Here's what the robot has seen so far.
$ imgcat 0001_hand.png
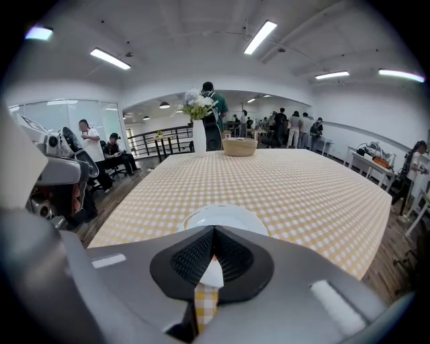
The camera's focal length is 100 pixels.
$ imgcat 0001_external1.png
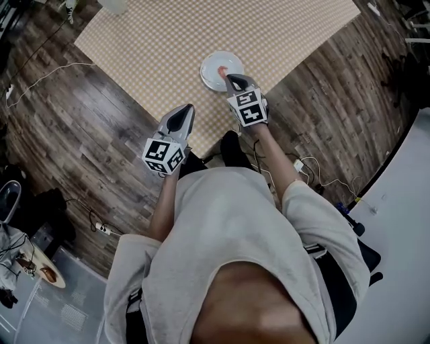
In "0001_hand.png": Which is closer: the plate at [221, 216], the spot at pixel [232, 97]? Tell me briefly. Closer: the plate at [221, 216]
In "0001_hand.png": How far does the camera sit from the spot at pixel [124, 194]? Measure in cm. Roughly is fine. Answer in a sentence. The depth is 146 centimetres.
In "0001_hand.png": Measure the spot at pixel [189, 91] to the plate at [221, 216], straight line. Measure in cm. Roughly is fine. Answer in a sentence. It's about 54 centimetres.
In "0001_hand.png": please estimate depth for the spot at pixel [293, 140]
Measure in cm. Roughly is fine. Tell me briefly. About 388 centimetres.
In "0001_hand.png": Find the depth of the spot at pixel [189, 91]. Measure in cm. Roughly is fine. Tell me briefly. Maybe 40 centimetres.
